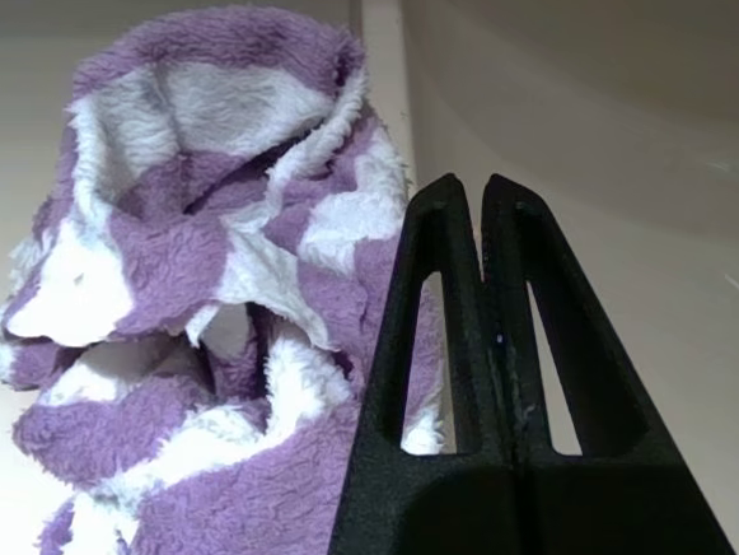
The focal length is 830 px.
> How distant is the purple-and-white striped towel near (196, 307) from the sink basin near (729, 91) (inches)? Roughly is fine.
Roughly 14in.
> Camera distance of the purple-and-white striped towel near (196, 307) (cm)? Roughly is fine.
I'd say 17cm.
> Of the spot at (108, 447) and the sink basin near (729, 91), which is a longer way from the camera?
The sink basin near (729, 91) is further.
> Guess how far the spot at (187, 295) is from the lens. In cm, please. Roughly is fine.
It's about 17cm away.
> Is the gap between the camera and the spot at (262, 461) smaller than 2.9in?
No
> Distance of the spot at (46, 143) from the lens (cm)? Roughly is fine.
The depth is 37cm.
